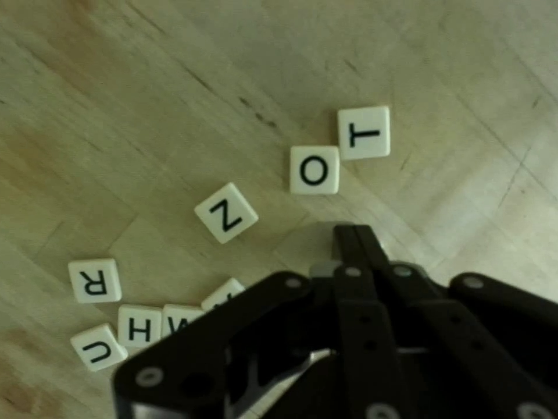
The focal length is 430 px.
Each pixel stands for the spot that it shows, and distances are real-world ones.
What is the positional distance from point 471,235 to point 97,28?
164mm

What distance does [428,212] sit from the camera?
0.173 meters

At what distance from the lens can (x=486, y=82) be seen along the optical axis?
0.159 meters

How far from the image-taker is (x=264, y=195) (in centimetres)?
17.0

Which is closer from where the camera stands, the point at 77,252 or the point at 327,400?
the point at 327,400

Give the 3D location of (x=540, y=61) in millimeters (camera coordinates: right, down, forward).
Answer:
(95, -54, 157)

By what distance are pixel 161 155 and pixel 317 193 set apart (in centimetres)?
6.2

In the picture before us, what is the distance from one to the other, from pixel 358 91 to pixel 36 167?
0.128m

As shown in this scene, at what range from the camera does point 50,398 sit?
0.198 metres

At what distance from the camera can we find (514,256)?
0.179 m

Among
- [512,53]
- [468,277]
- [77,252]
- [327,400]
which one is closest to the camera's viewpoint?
[327,400]

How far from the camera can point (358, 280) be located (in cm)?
12.3

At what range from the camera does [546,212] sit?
173 millimetres

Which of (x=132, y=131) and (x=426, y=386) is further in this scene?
(x=132, y=131)

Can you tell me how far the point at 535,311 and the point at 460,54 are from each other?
0.095 m

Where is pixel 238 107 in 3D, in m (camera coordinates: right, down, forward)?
(-0.015, -0.038, 0.160)

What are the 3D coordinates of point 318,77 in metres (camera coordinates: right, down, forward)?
(0.015, -0.049, 0.158)

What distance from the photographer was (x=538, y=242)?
6.97 inches

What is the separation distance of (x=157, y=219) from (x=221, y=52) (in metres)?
0.070

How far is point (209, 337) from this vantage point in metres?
0.097

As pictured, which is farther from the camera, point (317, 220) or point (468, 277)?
point (317, 220)

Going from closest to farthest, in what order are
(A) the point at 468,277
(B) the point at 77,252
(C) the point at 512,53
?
(A) the point at 468,277 < (C) the point at 512,53 < (B) the point at 77,252

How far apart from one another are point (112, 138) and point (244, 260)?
0.071 metres
